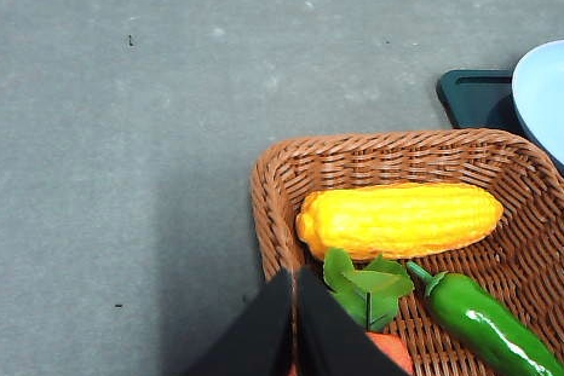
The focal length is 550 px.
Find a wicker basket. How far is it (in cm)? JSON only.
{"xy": [547, 264], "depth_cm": 33.8}
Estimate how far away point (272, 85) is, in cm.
47.0
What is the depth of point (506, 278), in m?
0.357
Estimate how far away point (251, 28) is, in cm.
51.9
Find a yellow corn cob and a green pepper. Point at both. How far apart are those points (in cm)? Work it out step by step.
Yellow corn cob: at (404, 219), depth ≈ 32.1 cm
Green pepper: at (461, 306), depth ≈ 30.5 cm
Gap across the image ≈ 5.4 cm
Depth gap = 32.1 - 30.5 = 1.6 cm
Total distance = √(gap across the image² + depth gap²) = √(5.4² + 1.6²) = 5.6 cm
